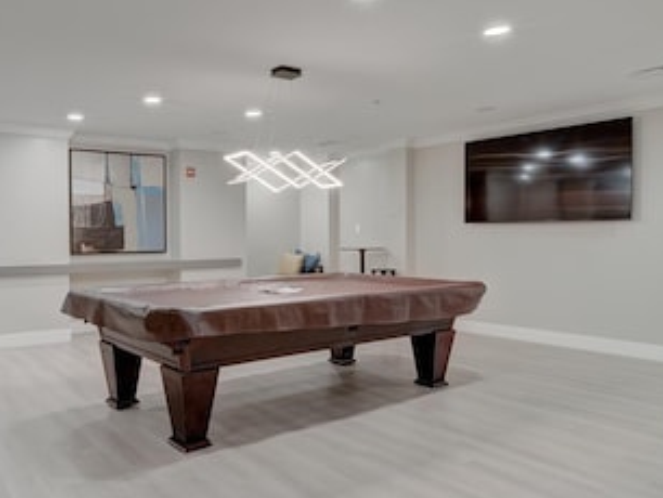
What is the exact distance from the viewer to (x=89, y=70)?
4070mm

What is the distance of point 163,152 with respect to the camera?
7.32m

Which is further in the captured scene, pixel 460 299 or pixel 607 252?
pixel 607 252

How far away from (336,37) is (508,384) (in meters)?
3.07

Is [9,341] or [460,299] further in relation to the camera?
[9,341]

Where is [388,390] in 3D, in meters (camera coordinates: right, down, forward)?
(0.38, 1.10, 4.65)

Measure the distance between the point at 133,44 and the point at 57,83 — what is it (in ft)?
3.92

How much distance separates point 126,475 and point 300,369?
259 cm

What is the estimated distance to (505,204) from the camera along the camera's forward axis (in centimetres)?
724

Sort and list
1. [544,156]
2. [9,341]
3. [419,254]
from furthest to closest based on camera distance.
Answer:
[419,254] → [544,156] → [9,341]

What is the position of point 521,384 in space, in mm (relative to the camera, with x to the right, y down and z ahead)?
(1428, 1080, 5038)

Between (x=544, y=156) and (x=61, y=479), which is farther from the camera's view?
(x=544, y=156)

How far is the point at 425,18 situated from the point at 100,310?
2.73 metres

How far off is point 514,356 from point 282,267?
385cm

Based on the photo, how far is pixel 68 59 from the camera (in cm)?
378

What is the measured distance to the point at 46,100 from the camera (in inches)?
190

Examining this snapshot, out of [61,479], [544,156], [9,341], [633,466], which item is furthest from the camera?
[544,156]

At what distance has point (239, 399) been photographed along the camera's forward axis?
4176 millimetres

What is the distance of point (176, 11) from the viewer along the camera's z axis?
3.15m

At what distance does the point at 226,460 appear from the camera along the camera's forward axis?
3.04 metres

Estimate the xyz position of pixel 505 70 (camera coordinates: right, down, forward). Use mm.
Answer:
(1301, -1430, 4910)

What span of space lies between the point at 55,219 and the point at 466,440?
4857 millimetres

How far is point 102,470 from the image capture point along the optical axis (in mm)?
2766
